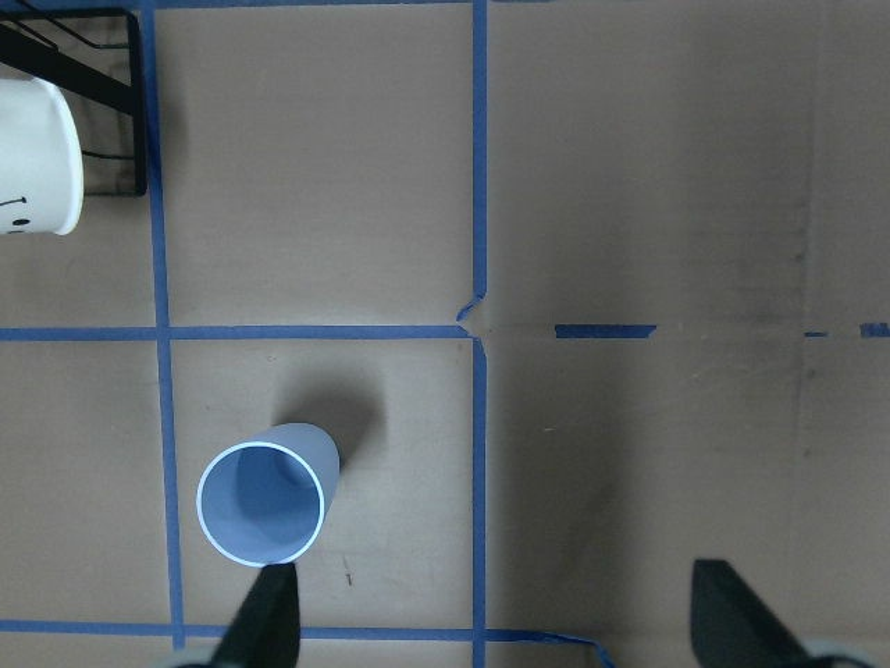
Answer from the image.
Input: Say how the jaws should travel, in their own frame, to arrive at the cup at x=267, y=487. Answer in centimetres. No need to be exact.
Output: left 15, down 9, forward 31
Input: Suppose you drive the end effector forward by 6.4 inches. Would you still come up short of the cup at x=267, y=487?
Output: Yep.
